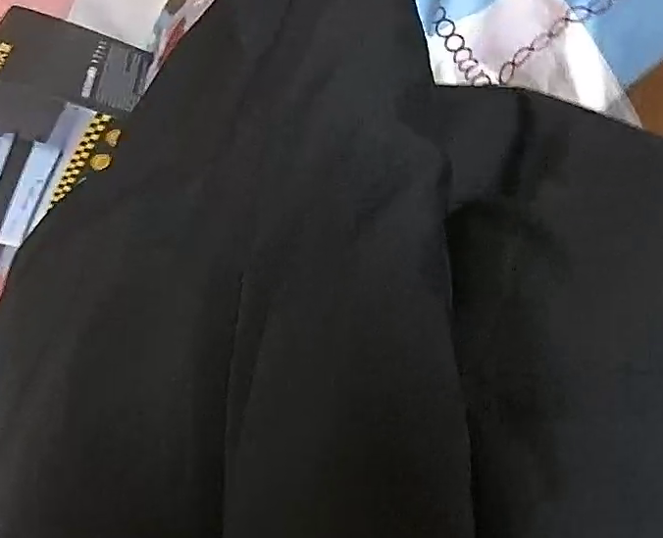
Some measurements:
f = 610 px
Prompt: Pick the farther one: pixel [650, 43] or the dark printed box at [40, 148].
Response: The dark printed box at [40, 148].

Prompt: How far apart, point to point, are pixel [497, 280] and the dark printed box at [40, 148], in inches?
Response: ~31.9 inches

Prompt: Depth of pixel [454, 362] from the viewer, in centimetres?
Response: Around 9.6 centimetres.

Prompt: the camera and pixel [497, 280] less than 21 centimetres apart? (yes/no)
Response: Yes

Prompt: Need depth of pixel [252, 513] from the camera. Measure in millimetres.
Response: Its depth is about 99 millimetres.

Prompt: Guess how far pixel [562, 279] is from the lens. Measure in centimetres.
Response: About 10.1 centimetres from the camera.

